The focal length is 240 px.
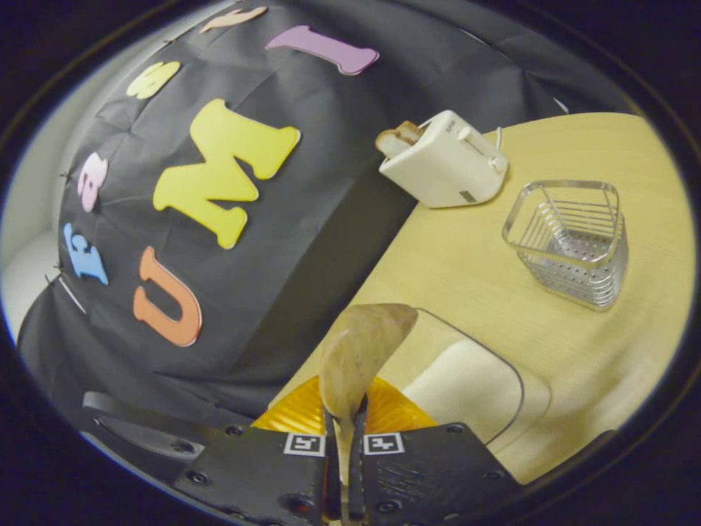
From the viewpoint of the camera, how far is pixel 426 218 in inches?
21.70

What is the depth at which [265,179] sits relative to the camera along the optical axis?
1.658ft

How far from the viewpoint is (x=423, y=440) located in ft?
0.190

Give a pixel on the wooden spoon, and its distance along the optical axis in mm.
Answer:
(355, 350), 90 mm

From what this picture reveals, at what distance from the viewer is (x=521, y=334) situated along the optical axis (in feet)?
0.683

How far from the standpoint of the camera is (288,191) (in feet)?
1.725

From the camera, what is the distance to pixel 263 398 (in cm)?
74.1

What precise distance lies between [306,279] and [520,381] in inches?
20.94

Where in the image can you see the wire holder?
(567, 241)

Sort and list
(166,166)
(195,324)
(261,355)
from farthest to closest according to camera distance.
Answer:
(261,355)
(195,324)
(166,166)

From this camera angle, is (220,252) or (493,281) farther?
(220,252)

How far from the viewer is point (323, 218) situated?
0.559 metres

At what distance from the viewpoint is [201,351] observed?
0.625 metres

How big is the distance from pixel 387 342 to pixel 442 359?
230 millimetres

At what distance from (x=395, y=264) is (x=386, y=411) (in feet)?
1.547

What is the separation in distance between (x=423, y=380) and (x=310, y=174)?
0.509 m

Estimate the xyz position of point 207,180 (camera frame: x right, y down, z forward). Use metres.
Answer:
(-0.342, -0.241, 0.482)

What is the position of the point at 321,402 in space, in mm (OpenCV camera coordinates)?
(-13, 73, 94)

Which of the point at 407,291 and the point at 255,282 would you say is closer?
the point at 407,291
